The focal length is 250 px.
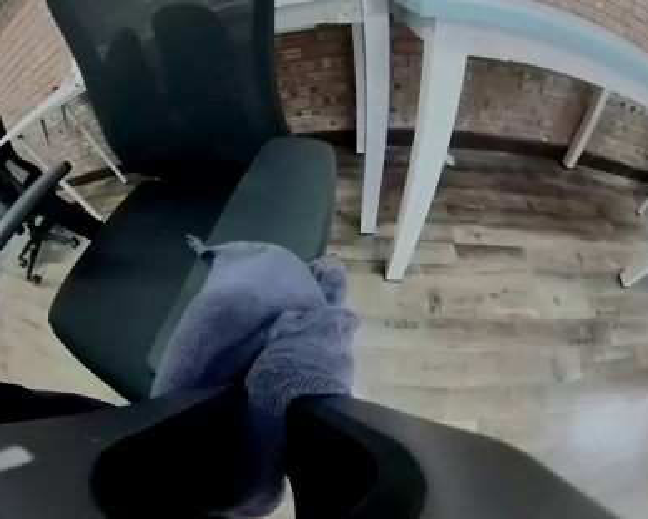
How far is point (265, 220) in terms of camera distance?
6.77 inches

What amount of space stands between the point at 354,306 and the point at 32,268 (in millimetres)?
1864

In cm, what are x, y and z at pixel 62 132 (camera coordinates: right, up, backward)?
(-173.4, 92.6, -104.1)

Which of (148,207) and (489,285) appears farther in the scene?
(489,285)

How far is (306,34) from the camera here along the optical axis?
81.7 centimetres

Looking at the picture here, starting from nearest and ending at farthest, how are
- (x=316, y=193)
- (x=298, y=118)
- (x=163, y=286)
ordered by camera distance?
(x=316, y=193)
(x=163, y=286)
(x=298, y=118)

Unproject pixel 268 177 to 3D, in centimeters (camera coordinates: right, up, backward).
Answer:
(-4.4, 6.8, -19.9)

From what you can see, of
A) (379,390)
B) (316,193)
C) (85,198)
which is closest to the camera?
(316,193)

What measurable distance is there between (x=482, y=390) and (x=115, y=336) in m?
0.93

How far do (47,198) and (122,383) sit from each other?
0.42 metres

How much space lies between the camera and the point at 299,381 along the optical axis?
3.55 inches

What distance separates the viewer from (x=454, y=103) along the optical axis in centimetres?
36.0

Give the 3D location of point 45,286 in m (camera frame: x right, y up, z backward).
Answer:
(-1.621, -0.158, -0.922)

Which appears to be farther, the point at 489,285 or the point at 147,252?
the point at 489,285

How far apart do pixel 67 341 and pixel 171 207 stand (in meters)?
0.36

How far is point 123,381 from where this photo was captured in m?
0.29

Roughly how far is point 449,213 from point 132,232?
108.4cm

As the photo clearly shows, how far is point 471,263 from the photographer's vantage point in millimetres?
885

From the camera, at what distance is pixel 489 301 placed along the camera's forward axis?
2.652 feet

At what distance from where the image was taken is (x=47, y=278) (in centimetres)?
95.5

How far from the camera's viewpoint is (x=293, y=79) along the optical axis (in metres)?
0.98

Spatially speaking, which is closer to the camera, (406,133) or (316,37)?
(316,37)

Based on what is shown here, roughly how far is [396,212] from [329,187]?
34.85 inches
